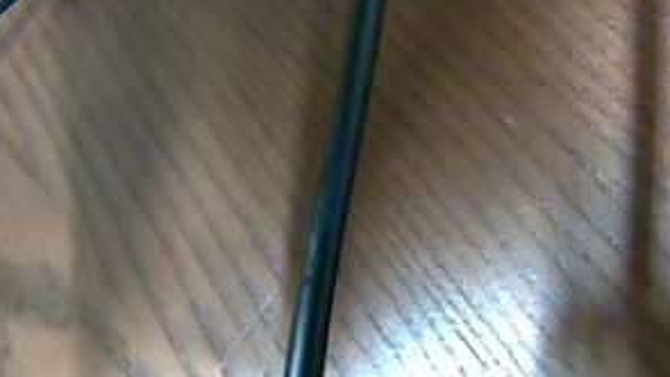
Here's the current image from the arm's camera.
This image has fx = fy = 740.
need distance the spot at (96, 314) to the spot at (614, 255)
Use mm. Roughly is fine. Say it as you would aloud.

One hundred twenty-five millimetres.

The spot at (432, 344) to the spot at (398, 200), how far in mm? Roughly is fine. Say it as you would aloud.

Twenty-eight millimetres.

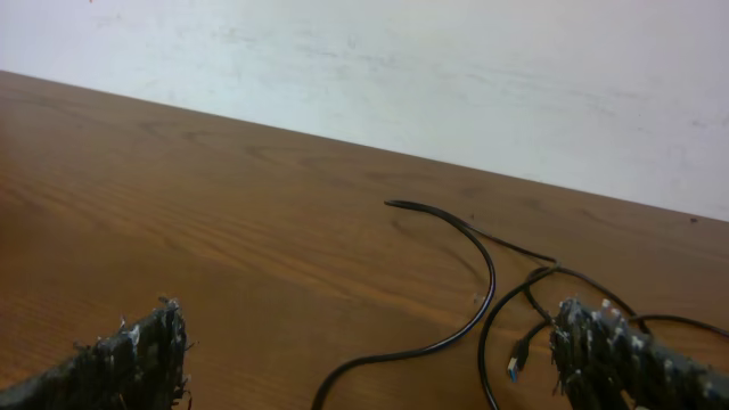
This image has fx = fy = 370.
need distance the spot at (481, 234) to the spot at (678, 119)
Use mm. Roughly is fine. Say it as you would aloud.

Three hundred twenty-one millimetres.

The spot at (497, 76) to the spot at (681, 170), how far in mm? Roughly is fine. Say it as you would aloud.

Two hundred eighty-nine millimetres.

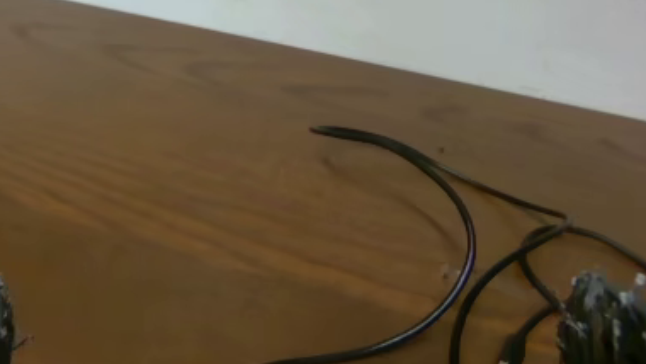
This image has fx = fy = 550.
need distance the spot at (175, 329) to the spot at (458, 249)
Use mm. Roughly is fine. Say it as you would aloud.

One hundred ninety-one millimetres.

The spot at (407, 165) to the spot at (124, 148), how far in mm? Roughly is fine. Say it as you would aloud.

Two hundred twenty-one millimetres.

